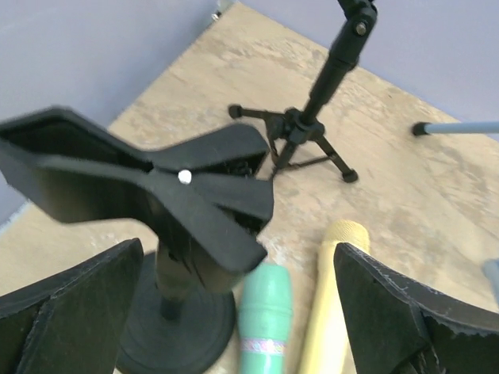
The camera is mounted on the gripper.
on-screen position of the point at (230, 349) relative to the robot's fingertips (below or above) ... below
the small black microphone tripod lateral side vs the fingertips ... right
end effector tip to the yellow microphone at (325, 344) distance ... 17.4 centimeters
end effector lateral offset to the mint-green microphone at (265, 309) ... right: 1.6 centimeters
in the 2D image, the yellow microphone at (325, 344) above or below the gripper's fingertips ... below
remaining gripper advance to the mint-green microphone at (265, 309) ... 3.0 centimeters
